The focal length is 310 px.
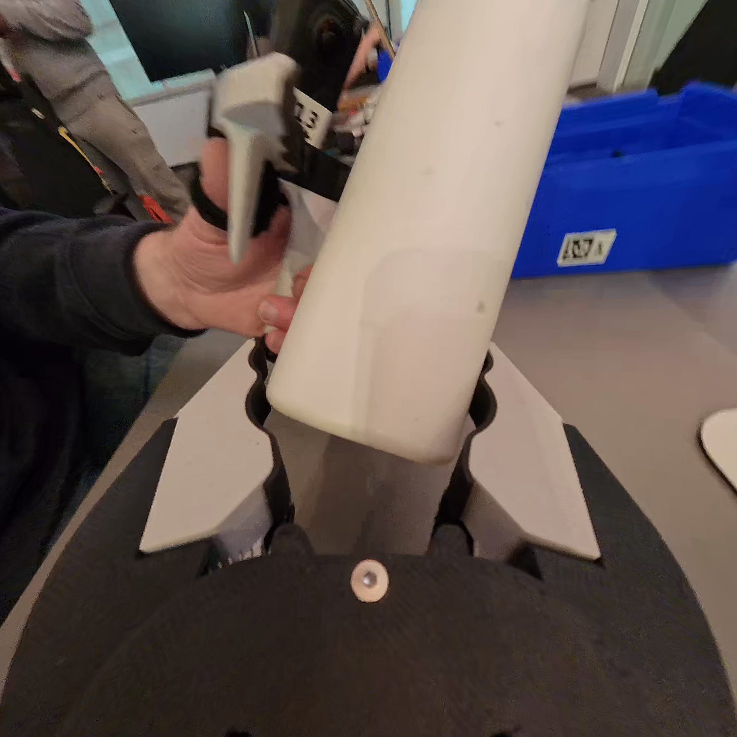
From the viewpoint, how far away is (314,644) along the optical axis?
43 millimetres

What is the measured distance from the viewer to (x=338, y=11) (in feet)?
0.534

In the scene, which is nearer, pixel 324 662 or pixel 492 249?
pixel 324 662

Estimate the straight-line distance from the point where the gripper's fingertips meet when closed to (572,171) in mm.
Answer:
223

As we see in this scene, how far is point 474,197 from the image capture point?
3.76 inches

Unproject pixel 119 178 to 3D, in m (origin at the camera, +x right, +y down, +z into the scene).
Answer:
(-1.151, -0.878, 1.428)

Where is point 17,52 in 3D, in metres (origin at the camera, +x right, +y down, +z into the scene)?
(-1.207, -1.087, 1.062)

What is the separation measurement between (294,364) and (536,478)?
0.071m

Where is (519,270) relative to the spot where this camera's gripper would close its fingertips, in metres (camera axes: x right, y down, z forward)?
(0.153, -0.085, 0.160)

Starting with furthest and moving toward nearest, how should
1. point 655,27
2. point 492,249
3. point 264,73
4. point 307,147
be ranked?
point 655,27 > point 307,147 > point 492,249 > point 264,73

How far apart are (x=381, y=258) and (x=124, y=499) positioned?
88mm

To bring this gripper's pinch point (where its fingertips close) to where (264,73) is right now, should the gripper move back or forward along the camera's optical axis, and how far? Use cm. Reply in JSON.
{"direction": "back", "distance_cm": 7.7}

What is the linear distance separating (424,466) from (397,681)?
16.7cm

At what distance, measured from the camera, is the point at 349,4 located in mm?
164

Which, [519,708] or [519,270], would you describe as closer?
[519,708]

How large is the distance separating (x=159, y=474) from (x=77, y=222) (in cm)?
29.9

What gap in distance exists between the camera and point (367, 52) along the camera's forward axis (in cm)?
146.8

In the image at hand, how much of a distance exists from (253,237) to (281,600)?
17.1cm

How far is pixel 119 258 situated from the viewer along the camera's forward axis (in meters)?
0.211

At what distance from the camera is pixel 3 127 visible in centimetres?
112.2

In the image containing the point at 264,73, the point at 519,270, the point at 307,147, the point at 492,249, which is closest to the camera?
the point at 264,73

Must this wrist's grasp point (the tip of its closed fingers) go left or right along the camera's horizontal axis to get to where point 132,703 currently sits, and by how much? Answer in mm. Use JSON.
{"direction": "left", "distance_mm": 30}

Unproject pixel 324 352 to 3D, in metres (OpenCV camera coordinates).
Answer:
(-0.013, -0.005, 0.094)

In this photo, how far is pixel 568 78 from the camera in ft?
0.362

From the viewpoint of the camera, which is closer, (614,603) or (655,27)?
(614,603)

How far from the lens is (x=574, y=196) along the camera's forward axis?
25.1 cm

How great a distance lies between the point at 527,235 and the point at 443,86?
22.2cm
